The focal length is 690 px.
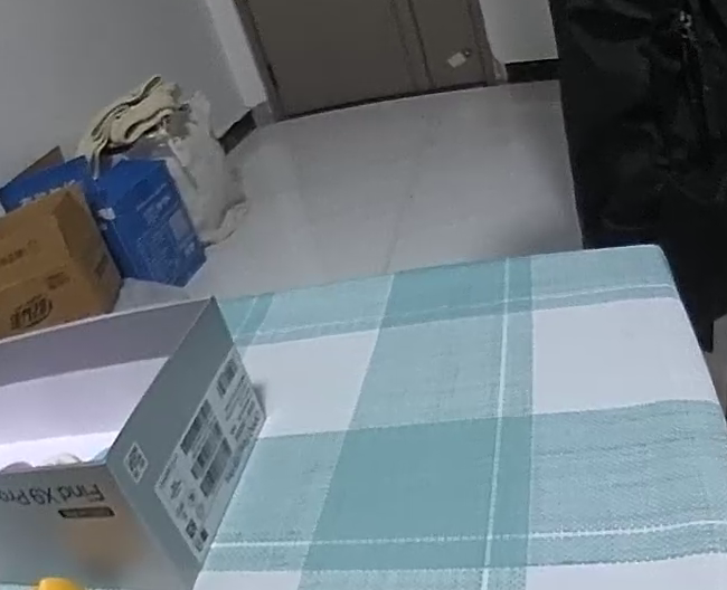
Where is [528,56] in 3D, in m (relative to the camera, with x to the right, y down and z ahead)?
(0.572, -0.886, 2.334)

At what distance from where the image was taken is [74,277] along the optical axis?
111.6 centimetres

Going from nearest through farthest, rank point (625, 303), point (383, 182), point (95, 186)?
1. point (625, 303)
2. point (95, 186)
3. point (383, 182)

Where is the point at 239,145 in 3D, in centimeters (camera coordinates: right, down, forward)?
(-43.5, -56.2, 246.7)

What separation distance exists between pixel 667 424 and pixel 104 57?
187.7cm

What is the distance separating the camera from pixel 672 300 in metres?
0.291

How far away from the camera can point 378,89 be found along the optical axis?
2522 mm

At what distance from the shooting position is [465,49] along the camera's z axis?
237.0 cm

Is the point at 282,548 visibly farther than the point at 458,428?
No

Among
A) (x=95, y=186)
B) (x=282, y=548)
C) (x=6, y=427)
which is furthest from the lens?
(x=95, y=186)

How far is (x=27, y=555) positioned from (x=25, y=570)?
0.014m

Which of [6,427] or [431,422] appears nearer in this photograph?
[431,422]

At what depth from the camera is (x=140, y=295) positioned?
49.31 inches

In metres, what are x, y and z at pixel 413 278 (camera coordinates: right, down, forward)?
(0.026, -0.009, 0.367)

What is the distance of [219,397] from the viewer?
0.843ft

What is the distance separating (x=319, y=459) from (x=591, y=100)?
333mm

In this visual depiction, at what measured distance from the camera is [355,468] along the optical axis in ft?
0.812

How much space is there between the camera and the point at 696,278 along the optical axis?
456 millimetres

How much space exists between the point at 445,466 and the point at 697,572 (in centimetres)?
9.6

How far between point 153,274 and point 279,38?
1.438m

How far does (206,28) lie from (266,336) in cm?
230.9

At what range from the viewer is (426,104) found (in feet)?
7.669

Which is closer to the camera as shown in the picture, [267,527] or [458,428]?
[267,527]
